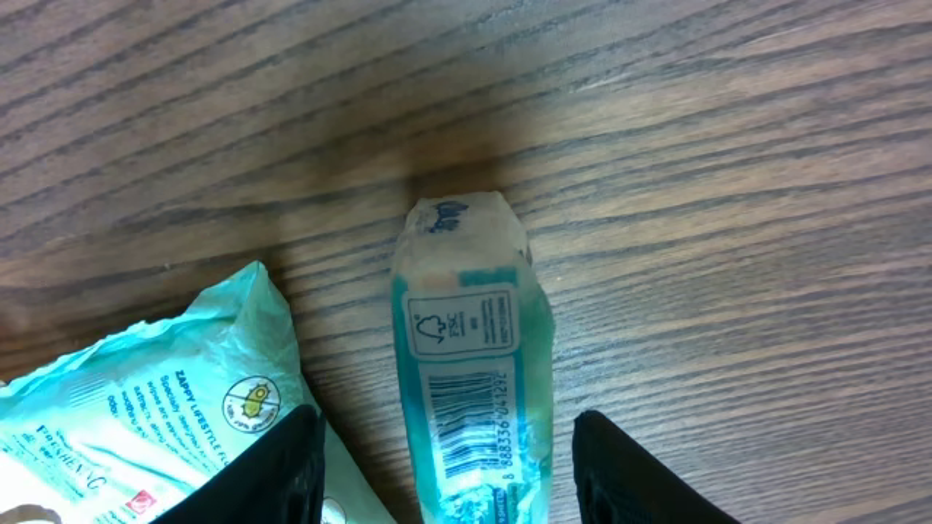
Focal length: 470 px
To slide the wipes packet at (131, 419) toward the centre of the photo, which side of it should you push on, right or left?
left
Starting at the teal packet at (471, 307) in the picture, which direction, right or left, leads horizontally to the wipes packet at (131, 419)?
left
